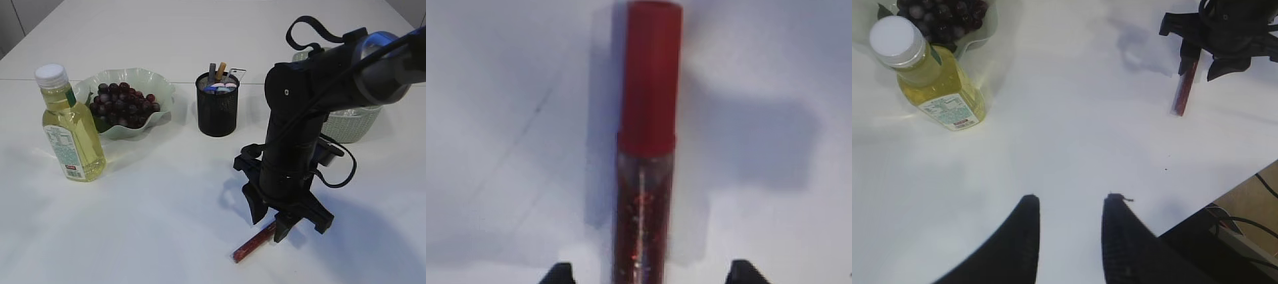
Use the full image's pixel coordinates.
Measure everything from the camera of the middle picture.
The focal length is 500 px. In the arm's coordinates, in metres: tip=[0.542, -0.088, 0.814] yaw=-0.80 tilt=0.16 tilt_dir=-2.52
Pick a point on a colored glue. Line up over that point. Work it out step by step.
Colored glue: at (644, 251)
Where the gripper would land: (648, 250)
Error right in the picture: about -0.001 m
Error up in the picture: about 0.000 m
Picture right, in the arm's axes = (cos(yaw), sin(yaw)) = (cos(-0.80), sin(-0.80)) = (0.697, -0.717)
Picture up, in the arm's axes = (-sin(yaw), cos(yaw)) = (0.717, 0.697)
Move = error right * picture right + error up * picture up = -0.001 * (0.697, -0.717) + 0.000 * (0.717, 0.697) = (-0.001, 0.001) m
New position = tip + move = (0.542, -0.088) + (-0.001, 0.001) = (0.541, -0.087) m
Distance to move = sqrt((-0.001)^2 + 0.001^2) = 0.001 m
Lined up already (within 0.02 m)? 0.001 < 0.02, so yes
